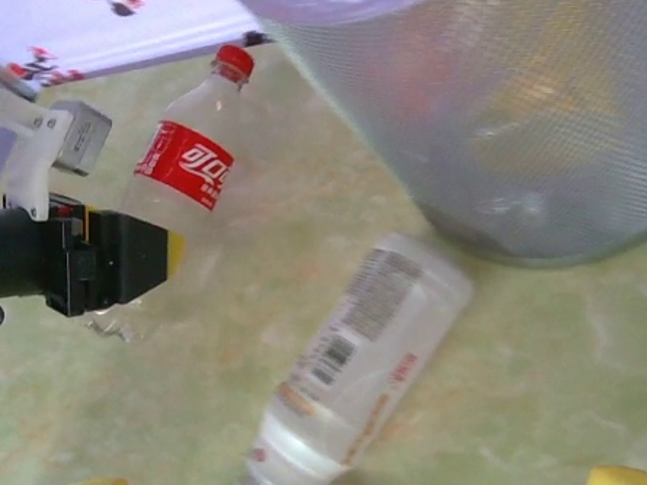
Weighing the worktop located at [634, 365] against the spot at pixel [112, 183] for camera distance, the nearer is the worktop located at [634, 365].
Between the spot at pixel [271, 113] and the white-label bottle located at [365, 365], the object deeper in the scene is the spot at pixel [271, 113].
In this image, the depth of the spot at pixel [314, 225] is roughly 18.1 inches.
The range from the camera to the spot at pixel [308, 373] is 12.9 inches.
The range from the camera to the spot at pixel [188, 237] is 17.0 inches.
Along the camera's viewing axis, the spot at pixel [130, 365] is 19.2 inches out.
